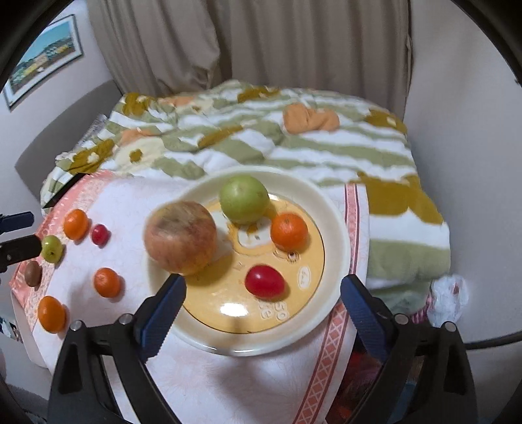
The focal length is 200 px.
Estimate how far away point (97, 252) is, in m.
0.232
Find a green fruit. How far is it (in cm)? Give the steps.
Pixel: (244, 198)
Edges: (221, 209), (267, 191)
Size in pixels = sqrt((267 - 221)^2 + (209 - 191)^2) = 49 px
Actual size ≈ 5.0 cm
Depth = focal length * actual size / size in pixels = 200 * 5.0 / 49 = 20.4 cm
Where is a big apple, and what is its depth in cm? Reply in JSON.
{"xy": [181, 242], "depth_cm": 14.9}
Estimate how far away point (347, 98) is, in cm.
85.1
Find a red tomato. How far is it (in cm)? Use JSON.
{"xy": [264, 282], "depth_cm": 15.8}
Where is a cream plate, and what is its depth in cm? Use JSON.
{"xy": [335, 228], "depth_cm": 18.1}
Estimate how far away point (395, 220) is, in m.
0.310
